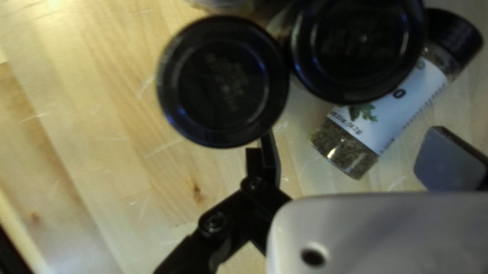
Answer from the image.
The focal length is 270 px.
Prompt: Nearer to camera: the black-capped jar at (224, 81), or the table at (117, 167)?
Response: black-capped jar

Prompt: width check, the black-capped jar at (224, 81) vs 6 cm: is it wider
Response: no

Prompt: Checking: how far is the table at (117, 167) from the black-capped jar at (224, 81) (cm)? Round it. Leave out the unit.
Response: 16

